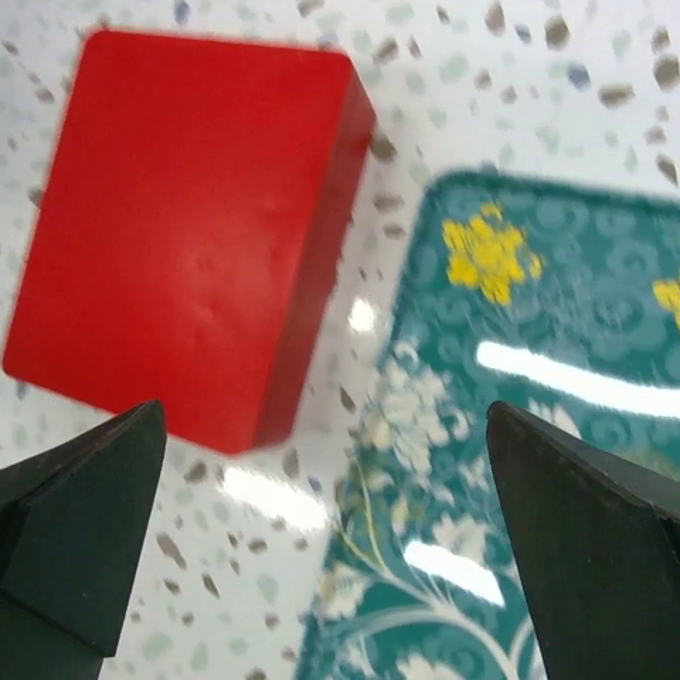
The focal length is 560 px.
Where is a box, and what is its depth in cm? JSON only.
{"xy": [184, 225], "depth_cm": 34.3}
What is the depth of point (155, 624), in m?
0.406
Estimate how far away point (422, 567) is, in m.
0.350
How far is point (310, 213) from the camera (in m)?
0.321
